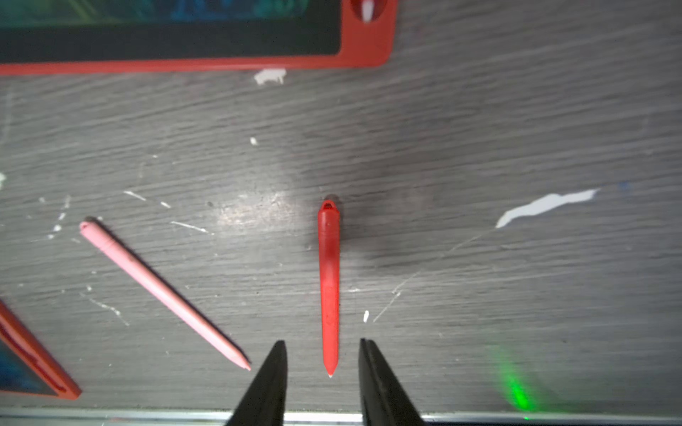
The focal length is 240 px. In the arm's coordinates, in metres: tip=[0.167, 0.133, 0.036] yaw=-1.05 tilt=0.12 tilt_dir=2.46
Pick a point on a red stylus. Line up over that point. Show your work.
Red stylus: at (330, 287)
Spot straight below the gripper: (340, 295)
Offset right in the picture: about -0.005 m
Offset up in the picture: about 0.007 m
Picture right, in the arm's axes = (cos(yaw), sin(yaw)) = (cos(-1.05), sin(-1.05)) = (0.498, -0.867)
Picture up, in the arm's axes = (-sin(yaw), cos(yaw)) = (0.867, 0.498)
Move = offset right * picture right + offset up * picture up = -0.005 * (0.498, -0.867) + 0.007 * (0.867, 0.498) = (0.004, 0.008) m
Goal = tip + move = (0.167, 0.133) + (0.004, 0.008) = (0.171, 0.141) m
Length of the move = sqrt(0.004^2 + 0.008^2) = 0.009 m
Already lined up (within 0.02 m)? 0.009 < 0.02, so yes
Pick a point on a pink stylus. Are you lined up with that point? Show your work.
Pink stylus: at (162, 290)
Spot straight below the gripper: (340, 295)
Offset right in the picture: about -0.098 m
Offset up in the picture: about -0.007 m, ignoring height (the point only appears above the landing spot because of the viewpoint)
Picture right, in the arm's axes = (cos(yaw), sin(yaw)) = (cos(-1.05), sin(-1.05)) = (0.498, -0.867)
Picture up, in the arm's axes = (-sin(yaw), cos(yaw)) = (0.867, 0.498)
Move = offset right * picture right + offset up * picture up = -0.098 * (0.498, -0.867) + (-0.007) * (0.867, 0.498) = (-0.055, 0.081) m
Goal = tip + move = (0.167, 0.133) + (-0.055, 0.081) = (0.112, 0.214) m
Length of the move = sqrt((-0.055)^2 + 0.081^2) = 0.098 m
Lined up (within 0.02 m)? 0.098 >= 0.02, so no
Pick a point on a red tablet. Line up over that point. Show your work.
Red tablet: at (183, 65)
Spot straight below the gripper: (340, 295)
Offset right in the picture: about -0.053 m
Offset up in the picture: about 0.092 m
Picture right, in the arm's axes = (cos(yaw), sin(yaw)) = (cos(-1.05), sin(-1.05)) = (0.498, -0.867)
Picture up, in the arm's axes = (-sin(yaw), cos(yaw)) = (0.867, 0.498)
Move = offset right * picture right + offset up * picture up = -0.053 * (0.498, -0.867) + 0.092 * (0.867, 0.498) = (0.053, 0.092) m
Goal = tip + move = (0.167, 0.133) + (0.053, 0.092) = (0.220, 0.225) m
Length of the move = sqrt(0.053^2 + 0.092^2) = 0.106 m
Already lined up (within 0.02 m)? 0.106 >= 0.02, so no
